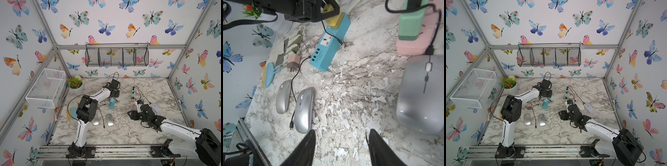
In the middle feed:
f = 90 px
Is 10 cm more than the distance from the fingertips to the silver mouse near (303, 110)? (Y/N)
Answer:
N
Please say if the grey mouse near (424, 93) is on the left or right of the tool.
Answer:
right
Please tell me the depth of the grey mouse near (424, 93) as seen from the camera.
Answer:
13.0 cm
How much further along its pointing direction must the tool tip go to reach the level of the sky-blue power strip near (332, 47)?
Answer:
19.7 cm
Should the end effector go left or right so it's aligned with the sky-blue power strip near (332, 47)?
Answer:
left
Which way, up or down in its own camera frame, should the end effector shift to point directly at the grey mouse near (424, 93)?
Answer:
up
